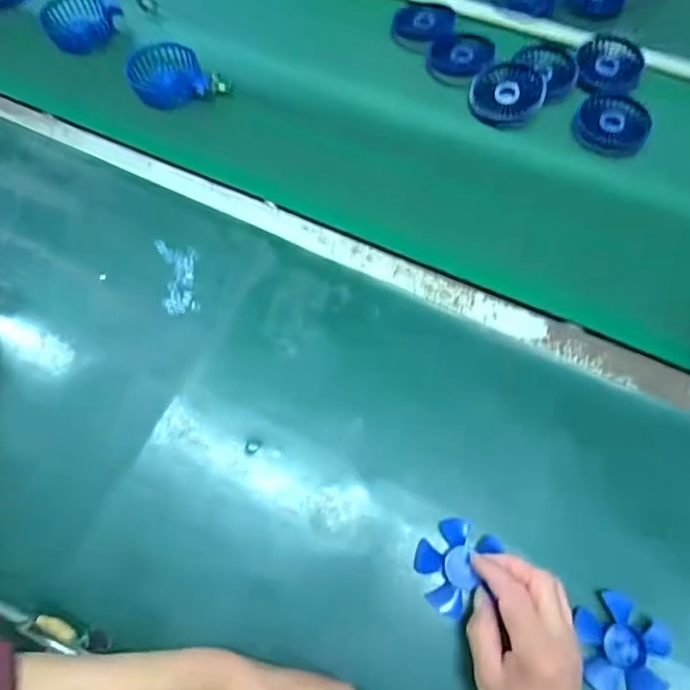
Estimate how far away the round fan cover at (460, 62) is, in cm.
62.9
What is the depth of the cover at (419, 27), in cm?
66.2
